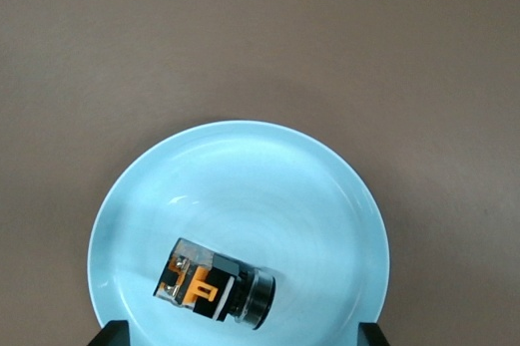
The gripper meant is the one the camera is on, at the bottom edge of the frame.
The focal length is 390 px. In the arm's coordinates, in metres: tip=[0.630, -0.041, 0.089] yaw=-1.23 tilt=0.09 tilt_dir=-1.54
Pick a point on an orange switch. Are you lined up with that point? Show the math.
Orange switch: at (214, 292)
Where the gripper would land: (241, 291)
Error right in the image ~ -0.015 m
Error up in the image ~ 0.000 m
Image right, in the arm's axes = (cos(yaw), sin(yaw)) = (cos(-1.23), sin(-1.23)) = (0.334, -0.942)
Image up, in the arm's axes = (-sin(yaw), cos(yaw)) = (0.942, 0.334)
Move = error right * image right + error up * image up = -0.015 * (0.334, -0.942) + 0.000 * (0.942, 0.334) = (-0.005, 0.014) m
Goal = tip + move = (0.630, -0.041) + (-0.005, 0.014) = (0.625, -0.027) m
Length of the move = sqrt((-0.005)**2 + 0.014**2) = 0.015 m
Lined up (within 0.02 m)? 0.015 < 0.02, so yes
